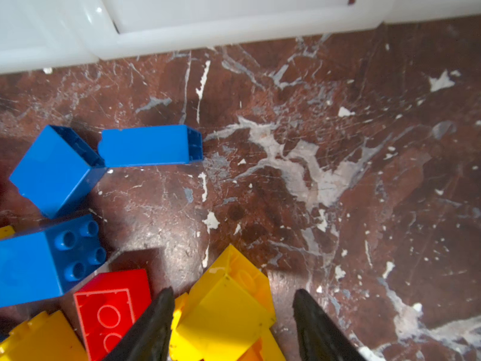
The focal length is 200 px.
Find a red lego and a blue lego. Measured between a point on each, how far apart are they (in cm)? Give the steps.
Red lego: pixel (113, 300), depth: about 11.5 cm
Blue lego: pixel (35, 265), depth: about 10.3 cm
Difference in the image plane: about 4.0 cm
Depth difference = 11.5 - 10.3 = 1.2 cm
Total distance = sqrt(difference in the image plane^2 + depth difference^2) = sqrt(4.0^2 + 1.2^2) = 4.2 cm
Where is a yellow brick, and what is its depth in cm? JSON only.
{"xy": [43, 339], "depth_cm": 12.6}
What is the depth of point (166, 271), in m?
0.131
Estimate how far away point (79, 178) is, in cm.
11.0
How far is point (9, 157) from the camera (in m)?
0.128
